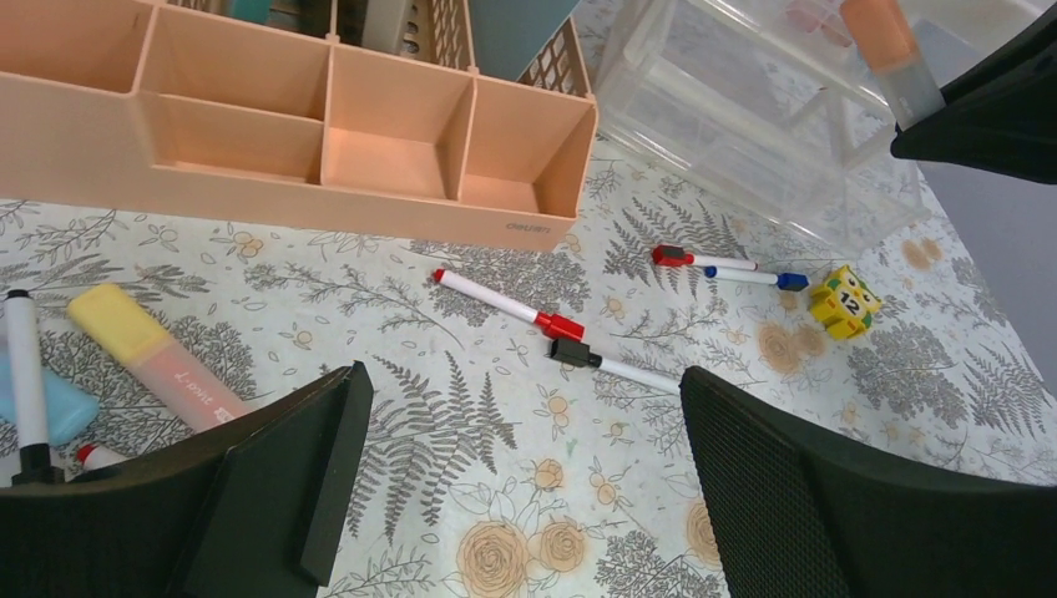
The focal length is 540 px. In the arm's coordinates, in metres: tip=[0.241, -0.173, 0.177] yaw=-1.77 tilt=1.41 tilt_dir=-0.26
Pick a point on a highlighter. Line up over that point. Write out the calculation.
Highlighter: at (104, 310)
Spot straight below the gripper: (406, 485)
Gap right in the image ≈ -0.156 m
Gap up in the image ≈ 0.063 m
Image right, in the arm's axes = (cos(yaw), sin(yaw)) = (cos(-1.77), sin(-1.77)) = (-0.198, -0.980)
Image up, in the arm's axes = (-sin(yaw), cos(yaw)) = (0.980, -0.198)
Move = gap right × image right + gap up × image up = -0.156 × (-0.198, -0.980) + 0.063 × (0.980, -0.198) = (0.093, 0.140) m
Target = tip + move = (0.241, -0.173) + (0.093, 0.140) = (0.334, -0.033) m
Length of the move = √(0.093² + 0.140²) = 0.168 m
Already lined up (within 0.02 m)? 0.168 ≥ 0.02, so no
